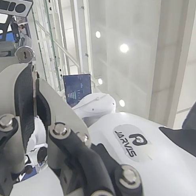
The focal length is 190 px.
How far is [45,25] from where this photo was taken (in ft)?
17.726

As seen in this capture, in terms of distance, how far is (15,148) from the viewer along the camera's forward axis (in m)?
0.089

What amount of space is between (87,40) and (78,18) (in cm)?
70.2

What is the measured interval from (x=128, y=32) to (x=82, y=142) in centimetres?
498.1

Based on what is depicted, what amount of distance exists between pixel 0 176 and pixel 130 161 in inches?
14.20

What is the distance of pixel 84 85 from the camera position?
19.170ft

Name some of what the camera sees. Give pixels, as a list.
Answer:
- round keyhole (24,54)
- key blade (35,87)

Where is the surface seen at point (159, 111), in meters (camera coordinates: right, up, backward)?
(1.406, -0.300, -5.260)

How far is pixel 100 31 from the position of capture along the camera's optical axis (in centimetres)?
534.1

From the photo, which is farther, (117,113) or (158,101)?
(158,101)

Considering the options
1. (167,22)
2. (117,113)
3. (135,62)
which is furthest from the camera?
(135,62)

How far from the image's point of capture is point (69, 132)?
0.088 m

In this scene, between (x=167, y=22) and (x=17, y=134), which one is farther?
(x=167, y=22)

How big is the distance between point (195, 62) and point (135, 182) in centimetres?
422.1

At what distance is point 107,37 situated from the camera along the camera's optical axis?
5.266 meters

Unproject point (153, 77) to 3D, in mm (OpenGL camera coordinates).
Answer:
(1195, 472, -4839)

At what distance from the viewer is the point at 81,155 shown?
3.17 inches

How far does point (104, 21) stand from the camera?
5103mm
